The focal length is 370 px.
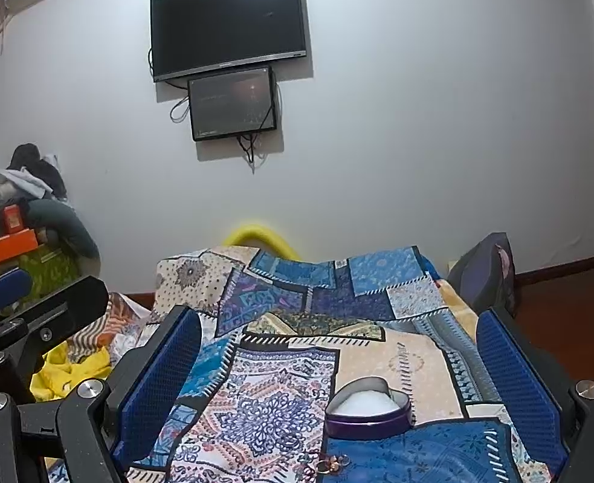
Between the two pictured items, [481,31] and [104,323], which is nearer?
[104,323]

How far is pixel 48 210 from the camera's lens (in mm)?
1560

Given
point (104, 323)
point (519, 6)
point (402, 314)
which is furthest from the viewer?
point (519, 6)

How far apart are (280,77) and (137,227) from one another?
1028 millimetres

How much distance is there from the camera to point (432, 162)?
163.6 centimetres

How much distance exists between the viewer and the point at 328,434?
40.7 centimetres

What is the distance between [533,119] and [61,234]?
2.482 metres

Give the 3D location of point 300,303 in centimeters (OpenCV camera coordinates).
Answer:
(0.8, 15.8, 95.1)

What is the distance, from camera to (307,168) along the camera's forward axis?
1.682 metres

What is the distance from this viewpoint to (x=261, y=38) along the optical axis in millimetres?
1463

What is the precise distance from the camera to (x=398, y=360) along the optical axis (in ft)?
1.751

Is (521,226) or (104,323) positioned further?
(521,226)

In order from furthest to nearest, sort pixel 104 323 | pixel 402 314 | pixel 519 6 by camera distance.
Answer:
pixel 519 6 → pixel 104 323 → pixel 402 314

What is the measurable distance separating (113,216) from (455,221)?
1.743 m

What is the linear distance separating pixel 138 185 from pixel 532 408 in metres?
1.904

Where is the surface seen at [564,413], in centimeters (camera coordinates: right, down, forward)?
(6.3, 4.4, 6.6)

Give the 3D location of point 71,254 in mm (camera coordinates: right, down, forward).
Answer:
(-1217, 90, 1750)

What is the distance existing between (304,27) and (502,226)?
1.383 m

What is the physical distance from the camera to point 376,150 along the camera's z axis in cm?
163.8

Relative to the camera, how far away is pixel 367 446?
1.216 feet

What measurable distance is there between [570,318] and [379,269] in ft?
3.907

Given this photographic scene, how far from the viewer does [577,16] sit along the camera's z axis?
52.73 inches

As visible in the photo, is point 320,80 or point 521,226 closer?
point 320,80
